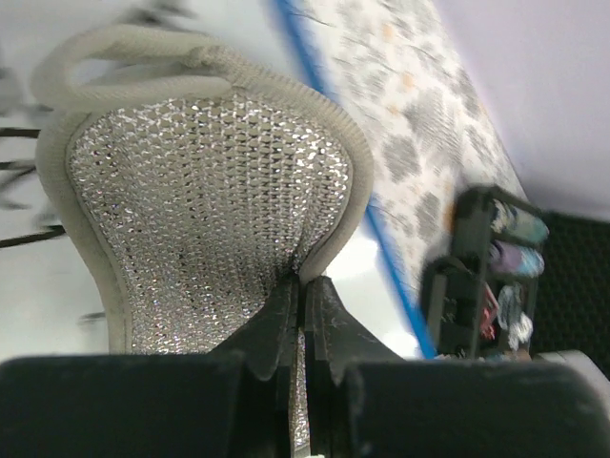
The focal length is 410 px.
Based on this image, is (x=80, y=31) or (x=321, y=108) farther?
(x=80, y=31)

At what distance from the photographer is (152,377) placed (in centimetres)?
3.3

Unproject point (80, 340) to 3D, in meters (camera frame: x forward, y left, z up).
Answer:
(0.237, 0.130, -0.064)

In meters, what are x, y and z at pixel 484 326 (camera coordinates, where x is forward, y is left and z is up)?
(0.528, -0.235, -0.128)

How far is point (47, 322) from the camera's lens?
0.739 ft

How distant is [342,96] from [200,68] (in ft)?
0.942

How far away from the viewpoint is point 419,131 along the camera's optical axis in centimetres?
47.5

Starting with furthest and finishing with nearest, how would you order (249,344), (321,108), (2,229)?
(2,229) → (321,108) → (249,344)

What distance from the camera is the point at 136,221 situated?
0.431 ft

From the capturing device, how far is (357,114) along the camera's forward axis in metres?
0.395

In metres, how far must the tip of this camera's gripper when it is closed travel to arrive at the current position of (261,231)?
0.031

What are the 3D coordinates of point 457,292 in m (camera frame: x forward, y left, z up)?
(0.513, -0.193, -0.080)

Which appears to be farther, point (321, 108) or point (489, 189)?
point (489, 189)

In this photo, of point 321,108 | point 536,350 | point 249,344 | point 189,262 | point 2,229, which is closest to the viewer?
point 249,344

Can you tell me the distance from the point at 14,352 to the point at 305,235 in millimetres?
186

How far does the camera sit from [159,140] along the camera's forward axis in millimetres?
116

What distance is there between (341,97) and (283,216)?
279 mm

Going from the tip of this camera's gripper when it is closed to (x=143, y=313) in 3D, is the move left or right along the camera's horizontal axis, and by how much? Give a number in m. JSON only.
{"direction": "left", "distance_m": 0.060}

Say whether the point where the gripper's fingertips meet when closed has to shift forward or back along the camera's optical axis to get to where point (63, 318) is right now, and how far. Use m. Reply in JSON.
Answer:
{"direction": "forward", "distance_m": 0.082}

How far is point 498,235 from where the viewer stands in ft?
1.725

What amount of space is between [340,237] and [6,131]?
185mm

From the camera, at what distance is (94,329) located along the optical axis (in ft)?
0.795

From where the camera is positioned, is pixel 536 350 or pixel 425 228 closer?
pixel 425 228

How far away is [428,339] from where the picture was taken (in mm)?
492

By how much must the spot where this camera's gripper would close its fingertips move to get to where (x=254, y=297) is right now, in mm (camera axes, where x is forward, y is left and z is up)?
(-3, 19, -4)

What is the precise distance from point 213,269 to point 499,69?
1.813 feet

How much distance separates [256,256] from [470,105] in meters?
0.523
